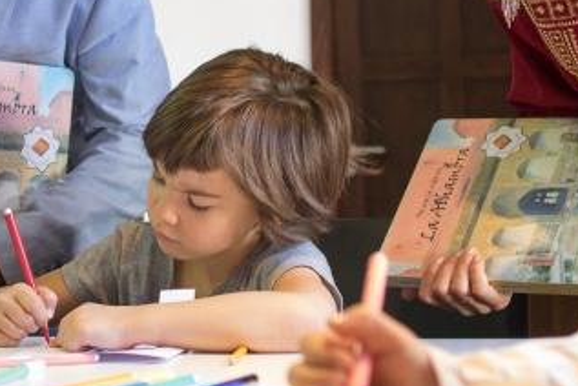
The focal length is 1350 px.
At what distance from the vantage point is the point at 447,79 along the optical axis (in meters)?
6.37

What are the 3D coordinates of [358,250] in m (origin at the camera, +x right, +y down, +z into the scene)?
(0.09, 0.08, 1.89)

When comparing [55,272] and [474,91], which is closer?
[55,272]

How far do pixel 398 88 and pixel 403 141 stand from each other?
0.84ft

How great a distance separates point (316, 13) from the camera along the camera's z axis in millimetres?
6394

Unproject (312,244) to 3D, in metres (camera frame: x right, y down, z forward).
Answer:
(0.03, 0.07, 1.74)

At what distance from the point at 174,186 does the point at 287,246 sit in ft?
0.52

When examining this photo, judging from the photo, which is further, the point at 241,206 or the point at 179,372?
the point at 241,206

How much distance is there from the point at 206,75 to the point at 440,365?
103 cm

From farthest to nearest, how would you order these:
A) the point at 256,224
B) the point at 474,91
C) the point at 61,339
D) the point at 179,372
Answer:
the point at 474,91, the point at 256,224, the point at 61,339, the point at 179,372

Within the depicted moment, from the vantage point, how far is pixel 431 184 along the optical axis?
1.55m

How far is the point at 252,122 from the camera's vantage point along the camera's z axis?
1709mm

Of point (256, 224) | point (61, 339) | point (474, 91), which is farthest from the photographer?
point (474, 91)

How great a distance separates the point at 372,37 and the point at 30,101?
4.75 metres

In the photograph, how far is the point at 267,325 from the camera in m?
1.41

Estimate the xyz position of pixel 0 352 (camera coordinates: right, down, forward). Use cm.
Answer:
(-31, 17, 145)

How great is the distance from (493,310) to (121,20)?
0.68 meters

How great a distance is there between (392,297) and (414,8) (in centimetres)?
472

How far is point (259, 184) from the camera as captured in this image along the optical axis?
1.70 metres

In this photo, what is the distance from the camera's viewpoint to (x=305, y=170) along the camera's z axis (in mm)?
1755

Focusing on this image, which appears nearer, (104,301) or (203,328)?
(203,328)

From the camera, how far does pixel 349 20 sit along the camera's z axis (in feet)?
21.0

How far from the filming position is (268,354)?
1.39 metres
